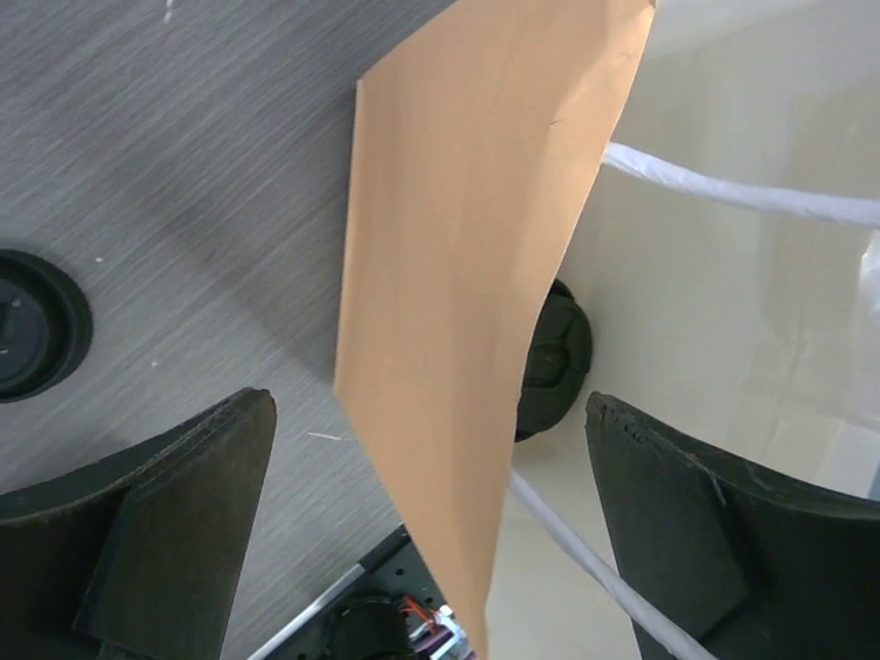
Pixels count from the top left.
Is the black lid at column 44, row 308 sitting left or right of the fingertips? left
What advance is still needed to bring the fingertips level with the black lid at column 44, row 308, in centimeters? 12.4 centimeters
